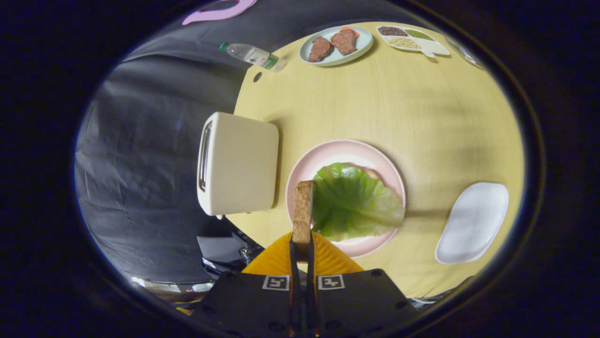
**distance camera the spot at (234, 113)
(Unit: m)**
About 0.55 metres.

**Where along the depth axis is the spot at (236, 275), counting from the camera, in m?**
About 0.06 metres.

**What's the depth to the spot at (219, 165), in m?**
About 0.24 metres.

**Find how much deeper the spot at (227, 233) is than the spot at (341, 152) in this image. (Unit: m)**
About 0.65 metres.

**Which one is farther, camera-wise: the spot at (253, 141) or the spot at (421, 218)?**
The spot at (253, 141).

